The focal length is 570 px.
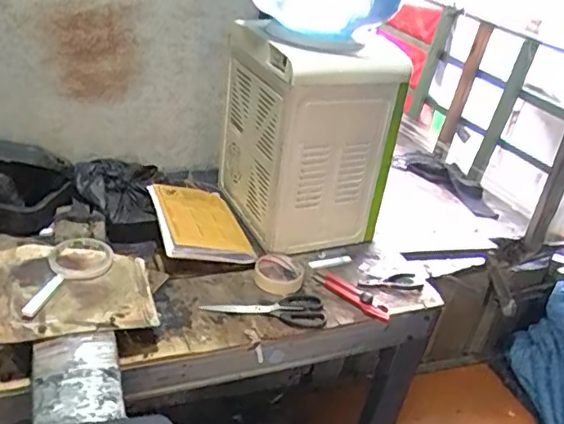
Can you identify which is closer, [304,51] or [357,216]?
[304,51]

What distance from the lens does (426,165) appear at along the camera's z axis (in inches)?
74.30

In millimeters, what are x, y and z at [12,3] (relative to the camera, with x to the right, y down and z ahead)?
(-490, -378, 1036)

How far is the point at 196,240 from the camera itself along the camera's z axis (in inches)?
35.64

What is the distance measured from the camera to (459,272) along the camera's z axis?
69.78 inches

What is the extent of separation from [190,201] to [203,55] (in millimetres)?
355

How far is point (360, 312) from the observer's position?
89.0cm

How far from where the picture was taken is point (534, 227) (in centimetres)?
181.6

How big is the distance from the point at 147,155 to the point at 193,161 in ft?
0.333

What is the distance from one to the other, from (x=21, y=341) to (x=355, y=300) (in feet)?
1.579

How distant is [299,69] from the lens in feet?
2.649

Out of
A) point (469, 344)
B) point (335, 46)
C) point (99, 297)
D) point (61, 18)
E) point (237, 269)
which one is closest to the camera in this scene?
point (99, 297)

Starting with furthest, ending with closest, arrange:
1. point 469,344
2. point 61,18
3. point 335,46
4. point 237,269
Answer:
point 469,344 → point 61,18 → point 237,269 → point 335,46

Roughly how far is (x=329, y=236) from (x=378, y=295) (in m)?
0.135

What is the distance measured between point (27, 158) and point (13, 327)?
34.2 cm

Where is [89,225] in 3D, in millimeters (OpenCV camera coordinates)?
(-312, 22, 924)

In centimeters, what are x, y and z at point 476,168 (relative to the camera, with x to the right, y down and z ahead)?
(68.1, -15.3, 199.0)

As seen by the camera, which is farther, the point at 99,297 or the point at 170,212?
the point at 170,212

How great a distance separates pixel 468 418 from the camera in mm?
1775

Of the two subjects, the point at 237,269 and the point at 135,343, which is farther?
the point at 237,269

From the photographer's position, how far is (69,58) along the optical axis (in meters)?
1.123

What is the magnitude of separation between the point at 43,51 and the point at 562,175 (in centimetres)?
147.6

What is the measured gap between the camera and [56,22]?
107.8cm
